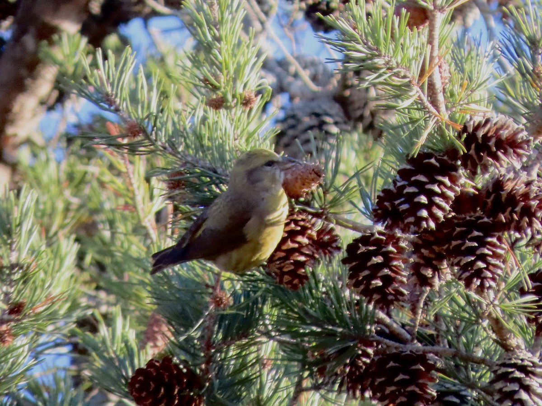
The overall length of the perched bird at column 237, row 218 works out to 0.17 meters.
